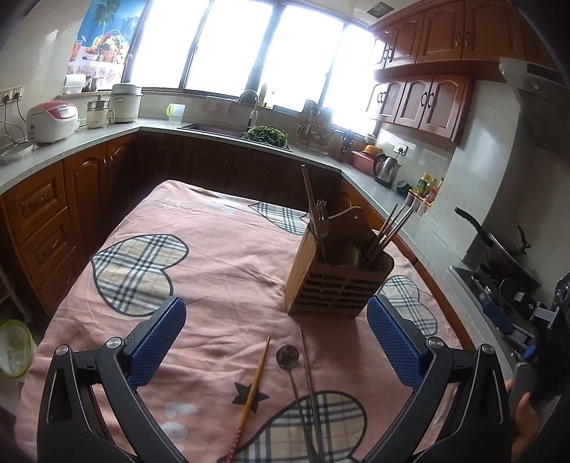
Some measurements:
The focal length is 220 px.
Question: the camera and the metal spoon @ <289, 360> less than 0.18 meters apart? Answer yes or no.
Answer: no

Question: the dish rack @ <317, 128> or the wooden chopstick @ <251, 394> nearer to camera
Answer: the wooden chopstick

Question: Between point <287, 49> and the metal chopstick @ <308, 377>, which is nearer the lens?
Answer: the metal chopstick @ <308, 377>

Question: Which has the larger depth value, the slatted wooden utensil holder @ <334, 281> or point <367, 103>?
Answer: point <367, 103>

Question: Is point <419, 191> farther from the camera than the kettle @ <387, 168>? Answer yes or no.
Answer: no

